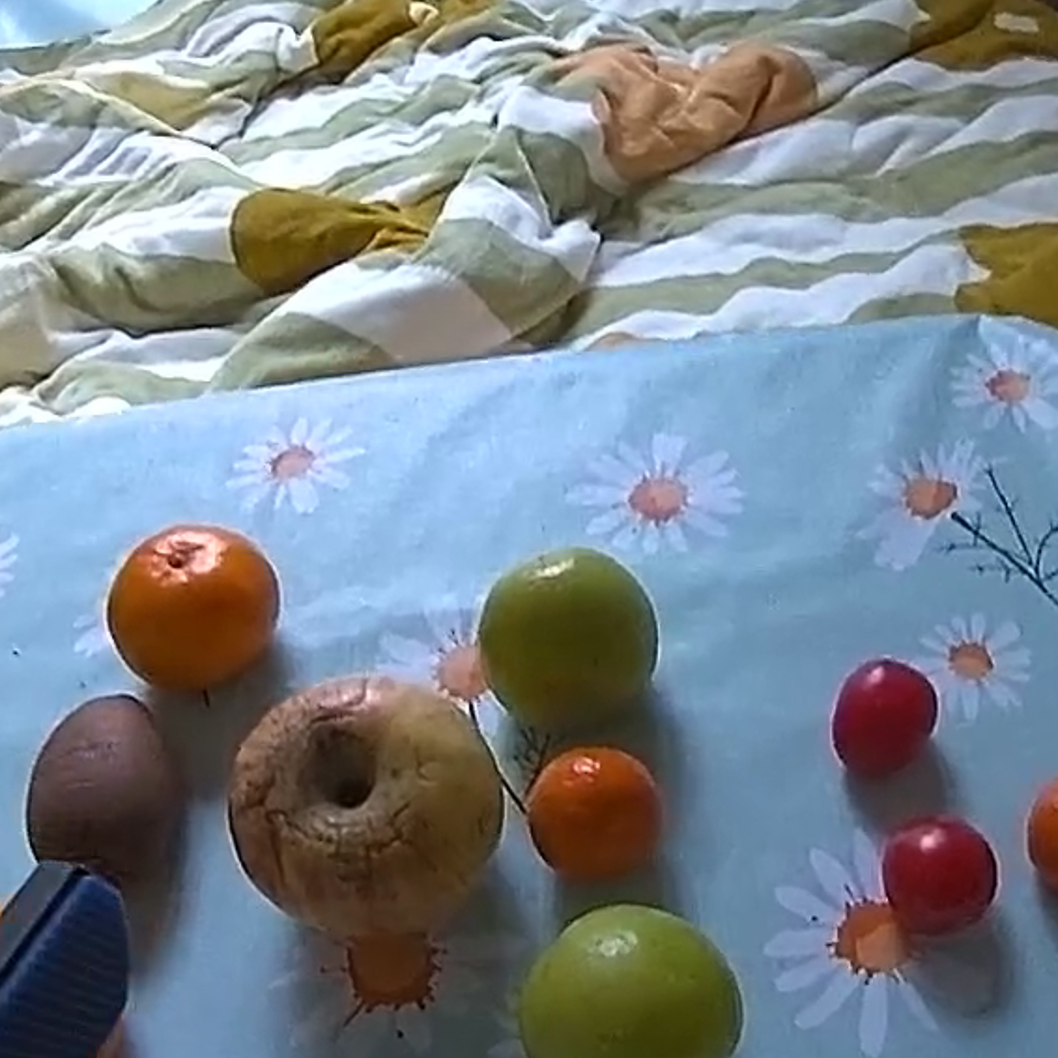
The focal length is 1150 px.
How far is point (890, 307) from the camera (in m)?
0.68
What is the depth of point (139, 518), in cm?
43.8
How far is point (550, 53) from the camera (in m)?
1.05
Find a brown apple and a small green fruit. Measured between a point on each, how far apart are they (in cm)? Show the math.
Brown apple: at (367, 800), depth ≈ 28.6 cm
Small green fruit: at (625, 1004), depth ≈ 24.8 cm
Offset in the image plane ≈ 7.6 cm
Depth offset = 28.6 - 24.8 = 3.8 cm
Distance = √(offset in the image plane² + depth offset²) = √(7.6² + 3.8²) = 8.5 cm
